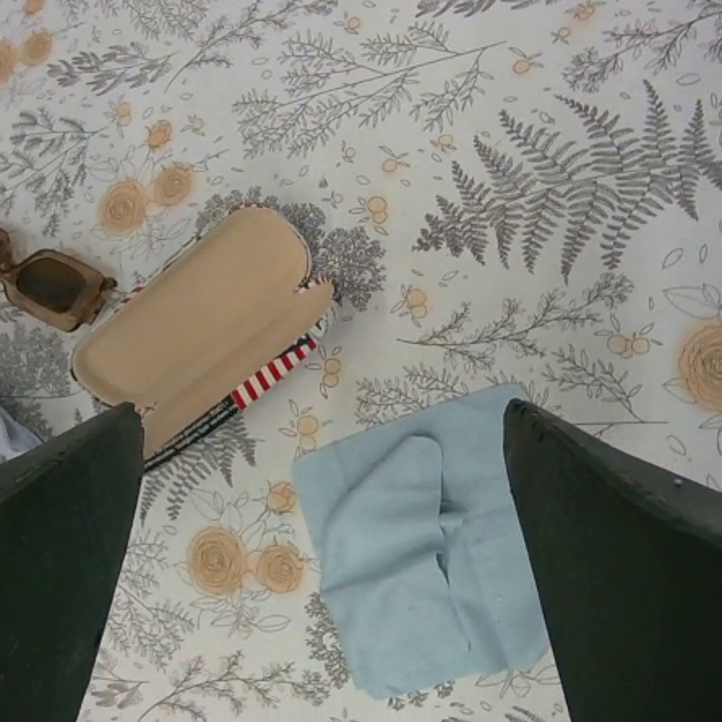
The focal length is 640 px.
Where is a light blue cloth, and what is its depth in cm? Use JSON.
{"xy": [427, 583], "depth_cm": 32.2}
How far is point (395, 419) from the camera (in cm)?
34.8
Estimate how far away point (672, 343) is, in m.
0.306
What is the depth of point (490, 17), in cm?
35.7
